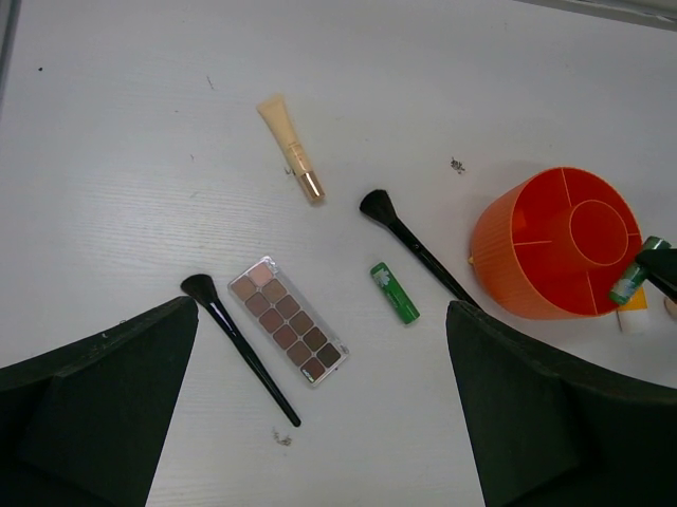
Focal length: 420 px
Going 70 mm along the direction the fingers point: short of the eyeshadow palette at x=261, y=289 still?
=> yes
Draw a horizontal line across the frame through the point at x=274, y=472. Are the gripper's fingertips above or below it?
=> above
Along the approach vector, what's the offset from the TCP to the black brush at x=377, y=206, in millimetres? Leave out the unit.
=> 241
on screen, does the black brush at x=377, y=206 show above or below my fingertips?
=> above
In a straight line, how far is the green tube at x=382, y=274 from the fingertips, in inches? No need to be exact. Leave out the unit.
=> 11
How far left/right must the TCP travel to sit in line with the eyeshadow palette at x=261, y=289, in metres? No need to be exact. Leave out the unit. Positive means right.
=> -0.07
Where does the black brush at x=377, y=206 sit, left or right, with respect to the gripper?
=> right
